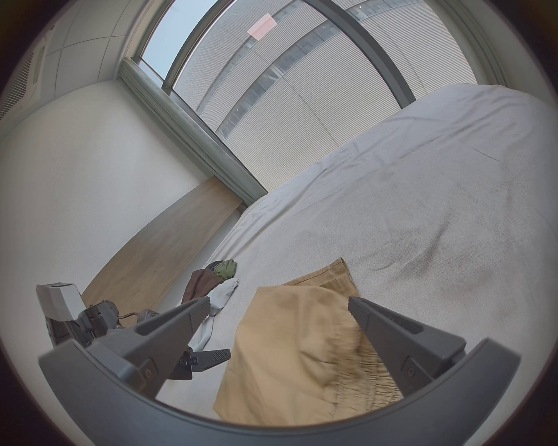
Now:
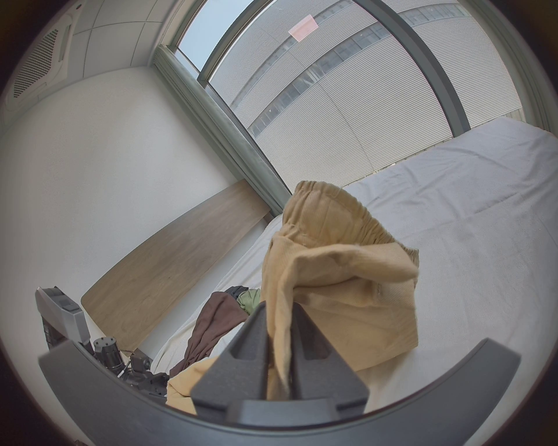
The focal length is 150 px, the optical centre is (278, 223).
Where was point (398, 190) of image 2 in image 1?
[342, 160]
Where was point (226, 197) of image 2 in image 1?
[199, 193]
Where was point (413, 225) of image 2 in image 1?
[347, 180]
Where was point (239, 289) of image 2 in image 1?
[216, 263]
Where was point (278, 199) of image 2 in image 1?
[248, 191]
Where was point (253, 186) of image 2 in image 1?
[223, 181]
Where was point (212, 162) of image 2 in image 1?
[183, 164]
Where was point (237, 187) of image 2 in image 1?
[208, 184]
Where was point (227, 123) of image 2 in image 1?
[193, 125]
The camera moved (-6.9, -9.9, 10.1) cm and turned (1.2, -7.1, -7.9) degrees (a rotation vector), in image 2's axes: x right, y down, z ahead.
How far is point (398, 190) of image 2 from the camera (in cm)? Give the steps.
Same point in image 1: (342, 160)
Lens distortion: too large to triangulate
Estimated depth ≈ 50.3 cm
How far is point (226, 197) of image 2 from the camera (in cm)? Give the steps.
Same point in image 1: (199, 193)
Lens distortion: too large to triangulate
Estimated depth ≈ 117.9 cm
